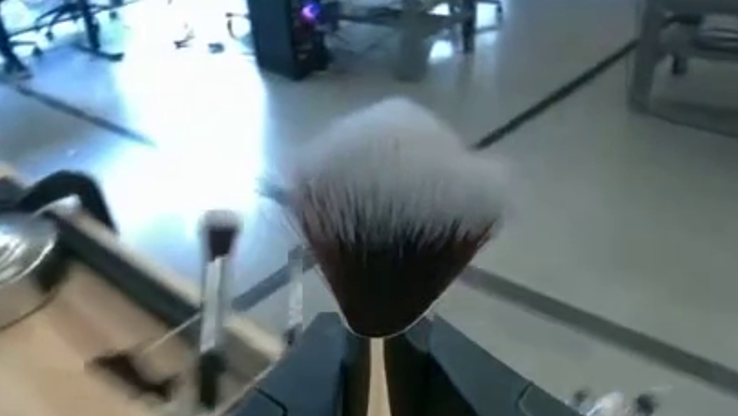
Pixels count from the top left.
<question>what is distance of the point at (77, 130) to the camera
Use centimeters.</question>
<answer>About 297.9 centimeters from the camera.</answer>
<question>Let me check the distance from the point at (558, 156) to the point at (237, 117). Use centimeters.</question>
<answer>Approximately 153.6 centimeters.</answer>
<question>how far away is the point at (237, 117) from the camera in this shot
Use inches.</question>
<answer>The depth is 117.0 inches.</answer>
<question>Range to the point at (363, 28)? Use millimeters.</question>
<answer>Around 3659 millimeters.</answer>
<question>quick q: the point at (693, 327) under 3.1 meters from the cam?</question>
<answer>Yes.</answer>
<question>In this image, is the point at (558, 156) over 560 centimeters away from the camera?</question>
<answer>No.</answer>
